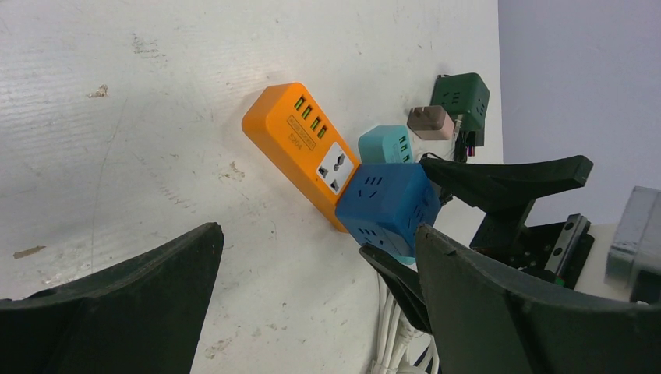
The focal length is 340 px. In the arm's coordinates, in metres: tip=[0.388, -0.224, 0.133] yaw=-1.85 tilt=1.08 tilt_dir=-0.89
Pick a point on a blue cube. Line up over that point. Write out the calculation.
Blue cube: pixel (389, 202)
Spot straight below the gripper: (194, 205)
Error right in the picture ≈ 0.117 m
Error up in the picture ≈ -0.001 m
Picture right, in the arm's axes = (cos(yaw), sin(yaw)) = (cos(-1.85), sin(-1.85)) = (-0.276, -0.961)
Picture up, in the arm's axes = (-sin(yaw), cos(yaw)) = (0.961, -0.276)
Move = error right · picture right + error up · picture up = 0.117 · (-0.276, -0.961) + (-0.001) · (0.961, -0.276) = (-0.033, -0.112) m
Goal = tip + move = (0.388, -0.224) + (-0.033, -0.112) = (0.355, -0.336) m
Distance to move = √((-0.033)² + (-0.112)²) = 0.117 m
Lined up before the move (within 0.02 m)? 0.117 ≥ 0.02, so no
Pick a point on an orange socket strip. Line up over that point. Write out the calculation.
Orange socket strip: pixel (288, 126)
Spot straight below the gripper: (194, 205)
Error right in the picture ≈ 0.058 m
Error up in the picture ≈ 0.056 m
Picture right, in the arm's axes = (cos(yaw), sin(yaw)) = (cos(-1.85), sin(-1.85)) = (-0.276, -0.961)
Picture up, in the arm's axes = (-sin(yaw), cos(yaw)) = (0.961, -0.276)
Move = error right · picture right + error up · picture up = 0.058 · (-0.276, -0.961) + 0.056 · (0.961, -0.276) = (0.038, -0.071) m
Goal = tip + move = (0.388, -0.224) + (0.038, -0.071) = (0.426, -0.295) m
Distance to move = √(0.038² + (-0.071)²) = 0.081 m
Lined up before the move (within 0.02 m)? 0.081 ≥ 0.02, so no
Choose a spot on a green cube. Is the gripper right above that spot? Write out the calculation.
Green cube: pixel (460, 95)
Spot straight below the gripper: (194, 205)
Error right in the picture ≈ 0.324 m
Error up in the picture ≈ 0.116 m
Picture right, in the arm's axes = (cos(yaw), sin(yaw)) = (cos(-1.85), sin(-1.85)) = (-0.276, -0.961)
Picture up, in the arm's axes = (-sin(yaw), cos(yaw)) = (0.961, -0.276)
Move = error right · picture right + error up · picture up = 0.324 · (-0.276, -0.961) + 0.116 · (0.961, -0.276) = (0.022, -0.343) m
Goal = tip + move = (0.388, -0.224) + (0.022, -0.343) = (0.410, -0.567) m
Distance to move = √(0.022² + (-0.343)²) = 0.344 m
Lined up (within 0.02 m)? 0.344 ≥ 0.02, so no
